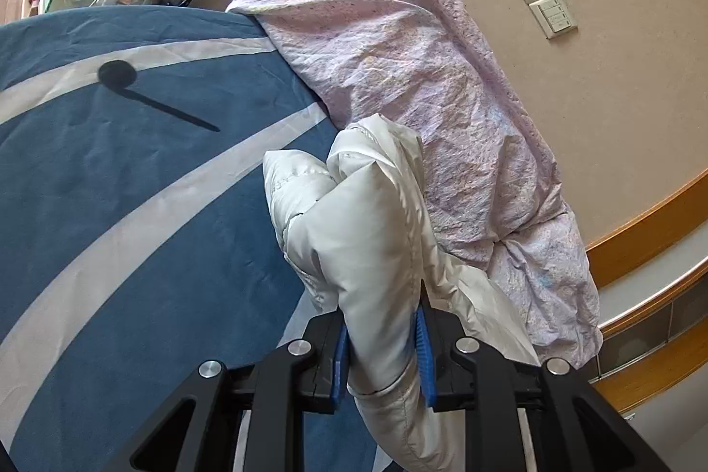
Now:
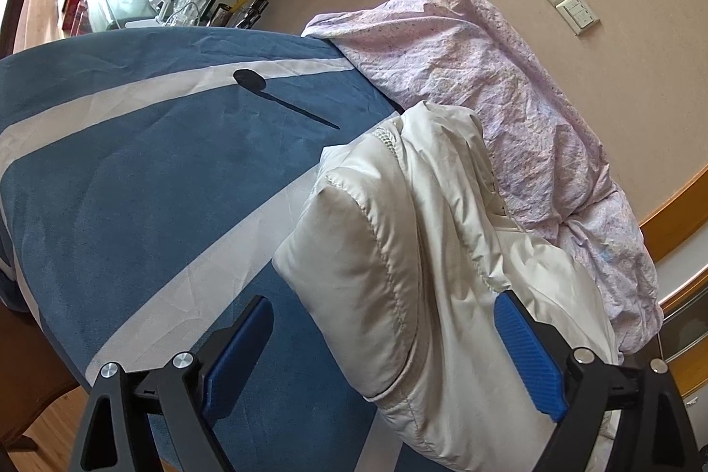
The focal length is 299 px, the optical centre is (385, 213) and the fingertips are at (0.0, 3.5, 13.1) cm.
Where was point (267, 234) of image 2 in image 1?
[84, 292]
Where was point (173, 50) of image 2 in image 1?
[43, 45]
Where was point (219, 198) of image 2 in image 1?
[39, 246]
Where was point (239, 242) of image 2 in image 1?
[55, 303]
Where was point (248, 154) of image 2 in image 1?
[80, 181]
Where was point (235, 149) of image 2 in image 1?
[67, 176]
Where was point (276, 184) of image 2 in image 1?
[104, 223]
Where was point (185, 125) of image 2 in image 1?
[22, 148]
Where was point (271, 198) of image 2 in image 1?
[94, 242]
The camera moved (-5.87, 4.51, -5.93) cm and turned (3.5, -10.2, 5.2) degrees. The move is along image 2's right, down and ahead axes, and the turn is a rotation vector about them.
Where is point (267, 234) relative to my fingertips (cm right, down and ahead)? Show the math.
Match in image 1: (84, 292)
Lens distortion: too large to triangulate
Depth by eye: about 16.7 cm
Right of the camera: about -7.0 cm
Down from the camera: about 1.3 cm
From the fingertips = (right, down, depth) - fingertips = (-7.0, 1.3, 16.7) - (0.0, 3.5, 13.1) = (-7.0, -2.2, 3.6) cm
Between the fingers? no
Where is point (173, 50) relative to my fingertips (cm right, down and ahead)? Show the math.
Match in image 1: (43, 45)
Lens distortion: too large to triangulate
Depth by eye: about 17.4 cm
Right of the camera: about -17.8 cm
Down from the camera: about -13.7 cm
From the fingertips = (right, down, depth) - fingertips = (-17.8, -13.7, 17.4) - (0.0, 3.5, 13.1) = (-17.8, -17.2, 4.3) cm
Between the fingers? no
